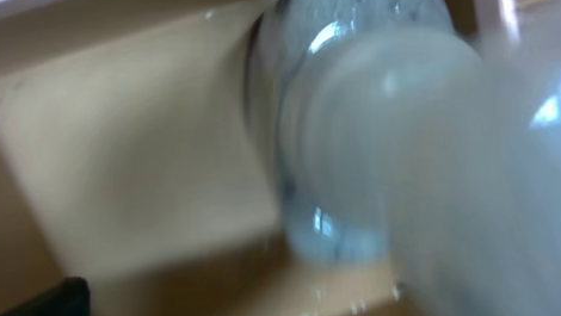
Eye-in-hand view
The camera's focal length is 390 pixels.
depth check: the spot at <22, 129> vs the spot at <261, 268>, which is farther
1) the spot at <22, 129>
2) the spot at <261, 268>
2

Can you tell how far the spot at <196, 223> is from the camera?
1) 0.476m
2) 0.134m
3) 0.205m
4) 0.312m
3

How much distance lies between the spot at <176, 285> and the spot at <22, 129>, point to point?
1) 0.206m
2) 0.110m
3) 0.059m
2

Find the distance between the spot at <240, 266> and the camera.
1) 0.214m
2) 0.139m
1

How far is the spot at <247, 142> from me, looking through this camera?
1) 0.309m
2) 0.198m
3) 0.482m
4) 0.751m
2

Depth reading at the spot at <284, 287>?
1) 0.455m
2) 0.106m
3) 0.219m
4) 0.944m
3

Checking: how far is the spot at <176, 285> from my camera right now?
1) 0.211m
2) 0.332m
1

